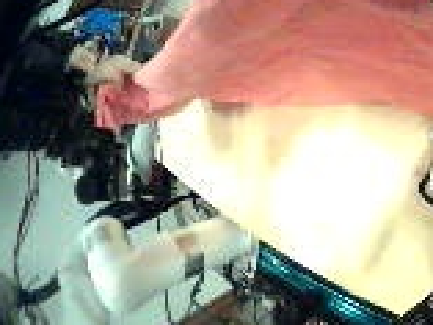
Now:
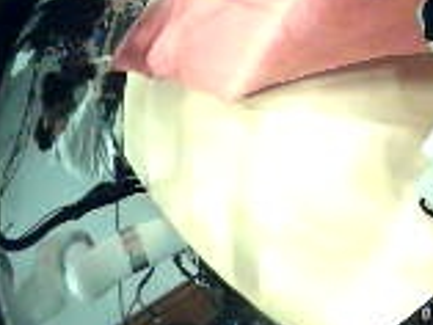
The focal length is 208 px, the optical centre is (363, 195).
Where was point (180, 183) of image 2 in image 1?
[265, 170]
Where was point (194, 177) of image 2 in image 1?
[292, 160]
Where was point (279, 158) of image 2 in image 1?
[423, 126]
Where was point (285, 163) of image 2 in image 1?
[429, 130]
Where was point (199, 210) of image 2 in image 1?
[294, 195]
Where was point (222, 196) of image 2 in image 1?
[337, 173]
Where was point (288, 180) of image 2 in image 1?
[431, 144]
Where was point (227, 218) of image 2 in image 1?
[341, 196]
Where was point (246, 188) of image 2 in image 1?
[378, 159]
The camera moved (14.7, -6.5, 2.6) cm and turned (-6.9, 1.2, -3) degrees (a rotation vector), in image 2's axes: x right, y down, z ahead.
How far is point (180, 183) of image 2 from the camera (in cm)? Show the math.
In image 1: (265, 170)
Lens distortion: too large to triangulate
Depth ≈ 27.9 cm
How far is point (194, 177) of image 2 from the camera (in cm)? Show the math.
In image 1: (292, 160)
Lens distortion: too large to triangulate
Depth ≈ 25.7 cm
